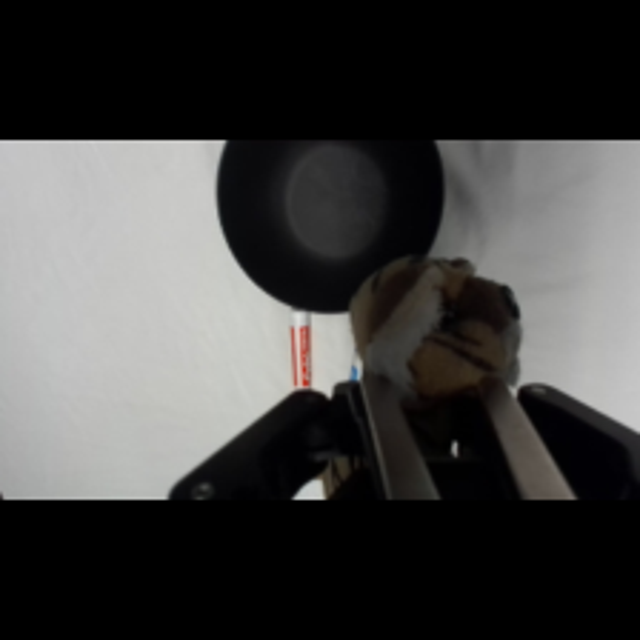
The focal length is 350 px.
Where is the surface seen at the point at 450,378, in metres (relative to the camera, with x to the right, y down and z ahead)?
(0.040, 0.017, 0.106)

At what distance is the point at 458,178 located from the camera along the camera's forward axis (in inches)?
11.43

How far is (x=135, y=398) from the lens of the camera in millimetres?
426

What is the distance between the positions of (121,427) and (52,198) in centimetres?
27.9

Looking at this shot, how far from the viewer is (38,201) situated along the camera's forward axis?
375 mm

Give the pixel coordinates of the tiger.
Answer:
[435,332]

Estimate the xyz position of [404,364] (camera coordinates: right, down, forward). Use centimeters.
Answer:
(2.6, 1.3, 10.9)

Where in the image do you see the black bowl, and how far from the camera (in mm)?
[332,218], 315 mm

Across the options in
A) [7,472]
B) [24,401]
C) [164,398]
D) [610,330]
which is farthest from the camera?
[7,472]

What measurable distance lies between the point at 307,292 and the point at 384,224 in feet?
0.30

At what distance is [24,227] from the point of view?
387 mm

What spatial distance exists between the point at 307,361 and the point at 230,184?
181 millimetres

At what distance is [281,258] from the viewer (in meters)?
0.31

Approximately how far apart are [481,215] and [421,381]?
24.2cm

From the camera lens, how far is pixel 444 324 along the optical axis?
10.8 cm

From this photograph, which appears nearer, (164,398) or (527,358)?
(527,358)

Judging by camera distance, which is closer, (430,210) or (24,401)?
(430,210)

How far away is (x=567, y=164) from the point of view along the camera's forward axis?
0.27 meters

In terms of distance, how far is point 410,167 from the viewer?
0.27 meters
